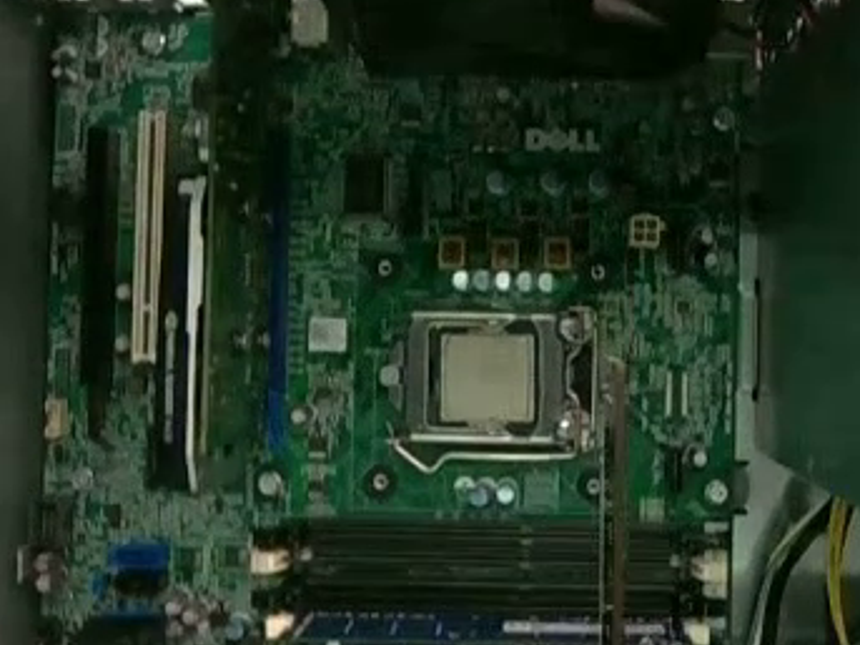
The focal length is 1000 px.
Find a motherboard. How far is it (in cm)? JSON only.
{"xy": [352, 297], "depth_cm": 35.1}
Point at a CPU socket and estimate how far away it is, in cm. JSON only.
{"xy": [495, 380], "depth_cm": 34.5}
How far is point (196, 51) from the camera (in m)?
0.352
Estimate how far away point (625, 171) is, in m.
0.352
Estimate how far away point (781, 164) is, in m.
0.327
